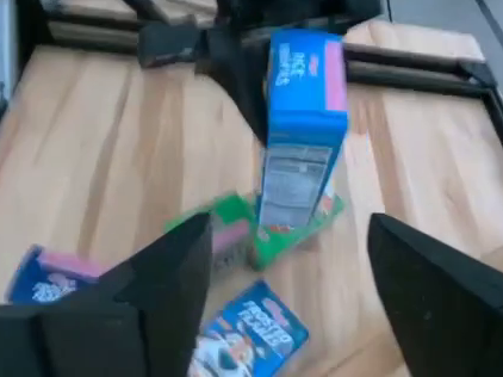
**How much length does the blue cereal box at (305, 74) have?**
Around 134 mm.

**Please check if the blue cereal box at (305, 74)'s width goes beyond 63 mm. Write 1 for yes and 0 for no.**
0

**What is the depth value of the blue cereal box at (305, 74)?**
Around 218 mm.

